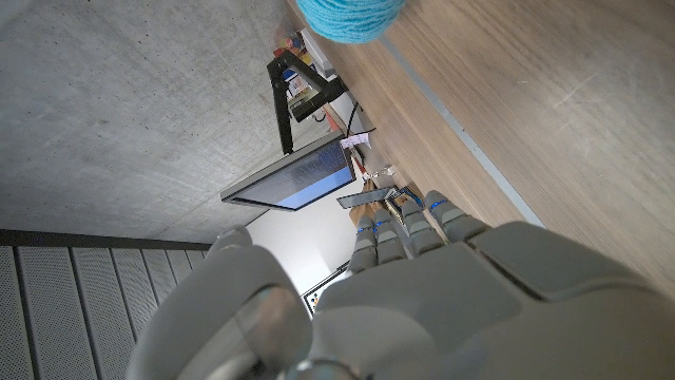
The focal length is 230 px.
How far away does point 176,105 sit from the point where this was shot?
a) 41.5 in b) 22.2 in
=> a
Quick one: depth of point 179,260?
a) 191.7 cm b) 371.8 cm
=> a
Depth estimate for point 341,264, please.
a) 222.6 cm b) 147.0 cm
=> a
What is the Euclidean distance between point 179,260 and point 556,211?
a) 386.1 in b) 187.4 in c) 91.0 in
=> c
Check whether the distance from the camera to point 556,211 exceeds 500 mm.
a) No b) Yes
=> a
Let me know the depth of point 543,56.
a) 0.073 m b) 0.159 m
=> b
